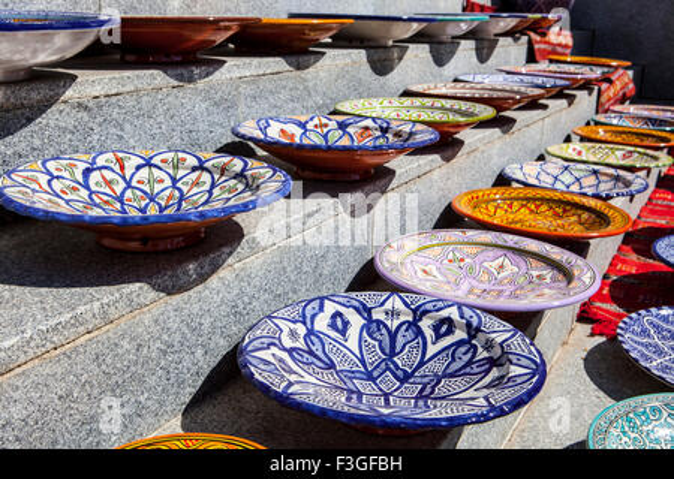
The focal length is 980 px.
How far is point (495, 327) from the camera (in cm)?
106.5
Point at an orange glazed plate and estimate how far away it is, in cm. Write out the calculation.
Location: (542, 213)
Endpoints: (453, 202), (631, 223)
Apparent span = sqrt((631 - 453)^2 + (223 - 202)^2) = 179 px
Physical span: about 28.7 cm
Depth = focal length * physical span / apparent span = 980 * 28.7 / 179 = 157.1 cm
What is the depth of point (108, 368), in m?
0.966
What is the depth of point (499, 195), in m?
1.597
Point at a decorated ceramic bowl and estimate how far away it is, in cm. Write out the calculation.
Location: (391, 361)
Endpoints: (238, 352), (544, 373)
Apparent span = sqrt((544 - 238)^2 + (373 - 352)^2) = 307 px
Physical span: about 32.4 cm
Depth = focal length * physical span / apparent span = 980 * 32.4 / 307 = 103.4 cm
